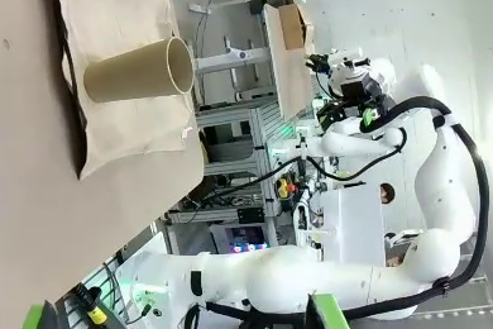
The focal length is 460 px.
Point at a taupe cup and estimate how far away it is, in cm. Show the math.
Location: (158, 70)
Opposite edges: (131, 51), (146, 97)
Span in the image = sqrt((146 - 131)^2 + (97 - 51)^2) = 48 px
Real span ≈ 7.3 cm
Distance from the camera = focal length * real span / span in the image = 460 * 7.3 / 48 = 70.0 cm
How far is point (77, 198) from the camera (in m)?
0.674
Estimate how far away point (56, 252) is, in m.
0.615
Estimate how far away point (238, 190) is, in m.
2.649
